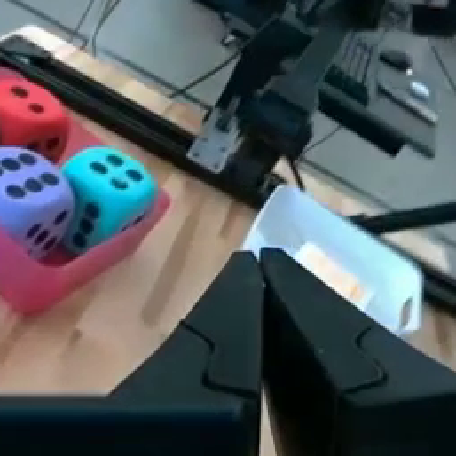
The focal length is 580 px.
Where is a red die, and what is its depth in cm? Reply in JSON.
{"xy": [29, 116], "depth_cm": 55.7}
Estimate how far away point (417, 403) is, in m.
0.044
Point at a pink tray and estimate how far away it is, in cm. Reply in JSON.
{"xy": [32, 283], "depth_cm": 44.9}
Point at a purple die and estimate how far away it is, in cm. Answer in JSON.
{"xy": [13, 181], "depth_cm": 47.2}
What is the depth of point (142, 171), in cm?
56.9
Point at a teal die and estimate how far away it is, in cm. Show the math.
Pixel: (107, 176)
Edges: (77, 200), (154, 198)
Apparent size = √((154 − 77)² + (200 − 198)²) = 77 px
Real size ≈ 7.2 cm
Depth = focal length × real size ÷ apparent size = 580 × 7.2 ÷ 77 = 54.2 cm
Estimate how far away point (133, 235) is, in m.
0.540
